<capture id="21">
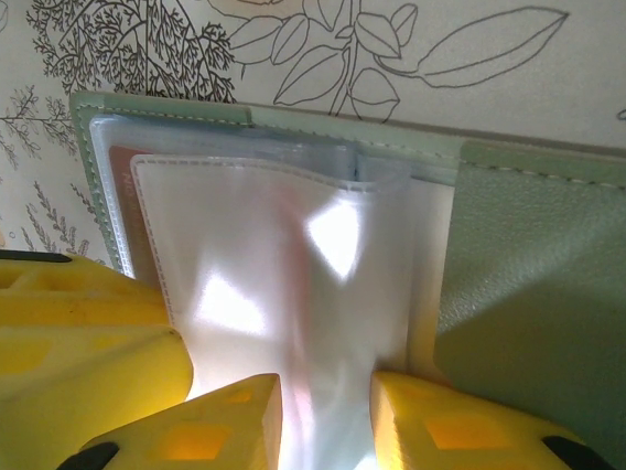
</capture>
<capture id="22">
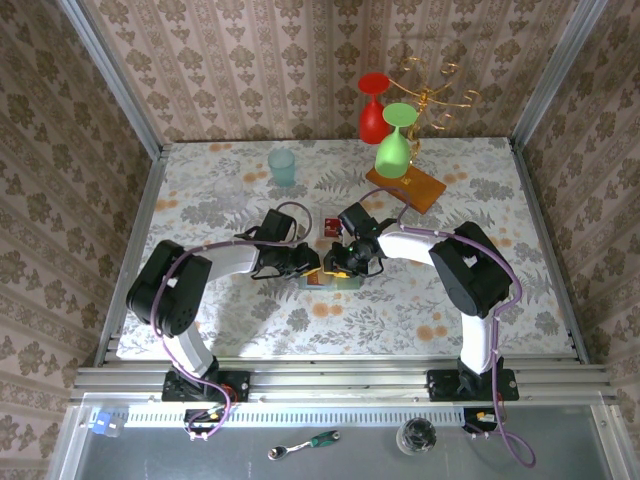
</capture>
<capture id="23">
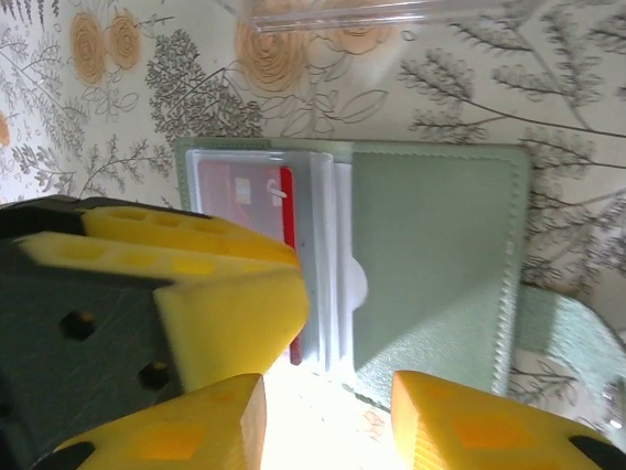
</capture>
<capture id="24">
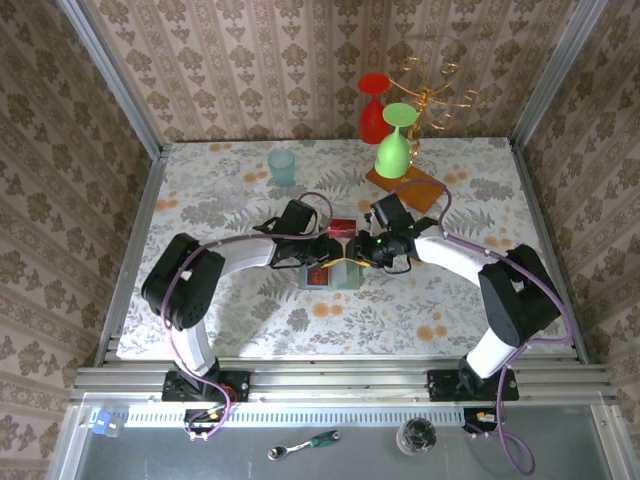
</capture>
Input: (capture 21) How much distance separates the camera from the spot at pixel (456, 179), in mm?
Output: 67
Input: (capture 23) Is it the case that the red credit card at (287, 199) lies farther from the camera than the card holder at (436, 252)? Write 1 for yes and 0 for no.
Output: 1
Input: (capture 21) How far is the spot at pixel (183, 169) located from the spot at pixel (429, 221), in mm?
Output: 48
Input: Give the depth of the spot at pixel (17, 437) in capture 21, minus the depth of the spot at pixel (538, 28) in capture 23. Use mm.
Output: -47
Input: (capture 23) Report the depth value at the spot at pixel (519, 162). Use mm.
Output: 122
